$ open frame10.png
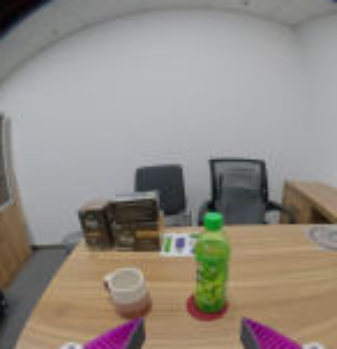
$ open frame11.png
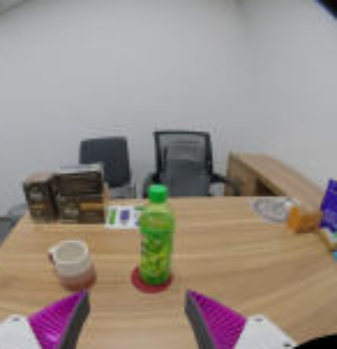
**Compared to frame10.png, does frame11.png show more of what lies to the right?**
yes

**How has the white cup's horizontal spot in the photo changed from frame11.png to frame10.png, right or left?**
right

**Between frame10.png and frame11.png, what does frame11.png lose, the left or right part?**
left

